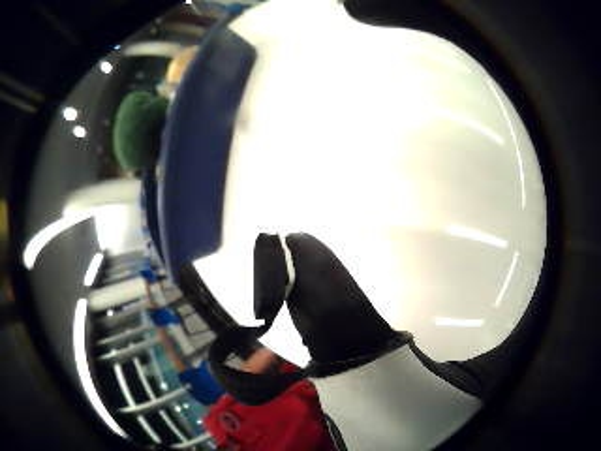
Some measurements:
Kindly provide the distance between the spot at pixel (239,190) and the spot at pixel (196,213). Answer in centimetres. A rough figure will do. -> 7 centimetres.
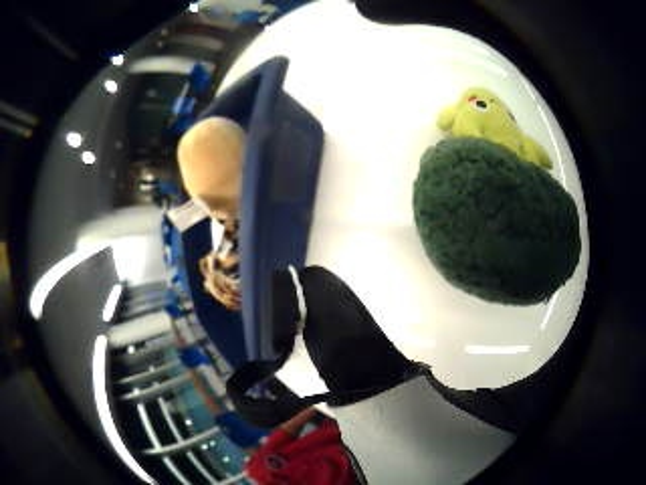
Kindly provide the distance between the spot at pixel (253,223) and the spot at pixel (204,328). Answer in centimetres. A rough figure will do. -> 31 centimetres.
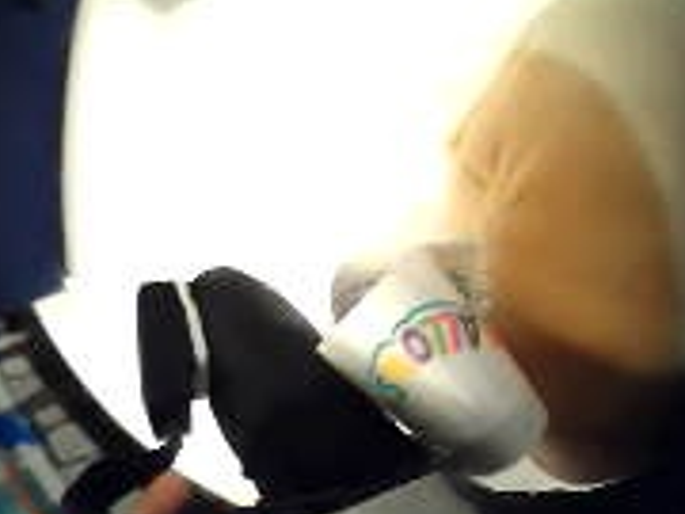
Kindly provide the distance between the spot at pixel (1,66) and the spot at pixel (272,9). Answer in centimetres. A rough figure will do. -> 22 centimetres.
